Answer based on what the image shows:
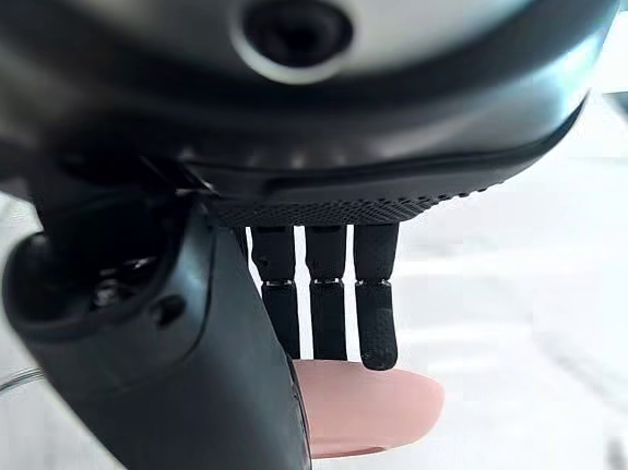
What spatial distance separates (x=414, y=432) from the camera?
5.66 inches

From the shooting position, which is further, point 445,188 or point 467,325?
point 467,325

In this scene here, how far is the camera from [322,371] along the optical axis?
14.7cm

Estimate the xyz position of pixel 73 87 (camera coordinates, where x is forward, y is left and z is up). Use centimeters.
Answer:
(4.5, 3.1, 1.9)

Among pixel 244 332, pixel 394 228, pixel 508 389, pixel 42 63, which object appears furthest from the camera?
pixel 508 389

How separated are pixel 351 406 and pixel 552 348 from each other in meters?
0.431

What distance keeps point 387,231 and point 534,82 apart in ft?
0.304

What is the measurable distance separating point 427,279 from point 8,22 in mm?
520

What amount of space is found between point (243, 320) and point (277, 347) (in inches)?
0.83

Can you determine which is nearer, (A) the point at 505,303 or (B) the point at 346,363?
(B) the point at 346,363

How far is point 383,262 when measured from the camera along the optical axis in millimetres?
151

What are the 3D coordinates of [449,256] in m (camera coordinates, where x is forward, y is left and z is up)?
(0.524, -0.219, -0.036)

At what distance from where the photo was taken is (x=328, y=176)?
0.062 m

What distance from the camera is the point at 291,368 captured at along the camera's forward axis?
0.356ft

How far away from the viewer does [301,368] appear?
0.147 m

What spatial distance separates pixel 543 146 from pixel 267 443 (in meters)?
0.083

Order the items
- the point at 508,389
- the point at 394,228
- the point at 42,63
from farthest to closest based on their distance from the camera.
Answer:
the point at 508,389, the point at 394,228, the point at 42,63

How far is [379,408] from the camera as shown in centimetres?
14.5

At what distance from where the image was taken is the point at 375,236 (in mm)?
145

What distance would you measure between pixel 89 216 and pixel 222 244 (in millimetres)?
22

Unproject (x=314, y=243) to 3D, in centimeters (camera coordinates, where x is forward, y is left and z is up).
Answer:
(15.7, 0.0, -0.4)

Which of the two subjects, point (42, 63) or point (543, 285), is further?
point (543, 285)

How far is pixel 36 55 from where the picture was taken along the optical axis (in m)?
0.042
